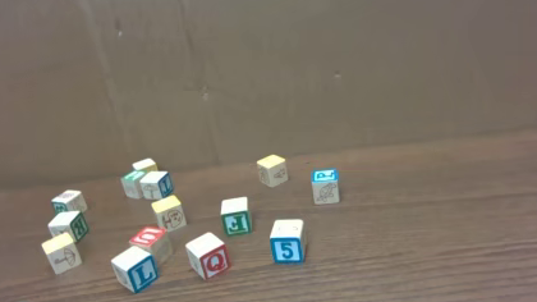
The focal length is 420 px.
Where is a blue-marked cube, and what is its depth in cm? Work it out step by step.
Pixel: (289, 243)
Opposite edges: (288, 220), (288, 262)
Apparent size = 262 - 220 = 42 px
Physical size ≈ 4.1 cm
Distance = focal length * physical size / apparent size = 420 * 4.1 / 42 = 41.0 cm
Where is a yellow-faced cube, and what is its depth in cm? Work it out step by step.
Pixel: (166, 207)
Opposite edges: (164, 199), (174, 229)
Apparent size = sqrt((174 - 164)^2 + (229 - 199)^2) = 32 px
Physical size ≈ 3.8 cm
Distance = focal length * physical size / apparent size = 420 * 3.8 / 32 = 49.9 cm
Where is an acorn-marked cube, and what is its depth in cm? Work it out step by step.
Pixel: (210, 260)
Opposite edges: (199, 237), (217, 275)
Apparent size = sqrt((217 - 199)^2 + (275 - 237)^2) = 42 px
Physical size ≈ 4.1 cm
Distance = focal length * physical size / apparent size = 420 * 4.1 / 42 = 41.0 cm
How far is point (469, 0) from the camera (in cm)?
51.0
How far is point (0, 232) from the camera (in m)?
0.581
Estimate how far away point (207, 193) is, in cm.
57.4
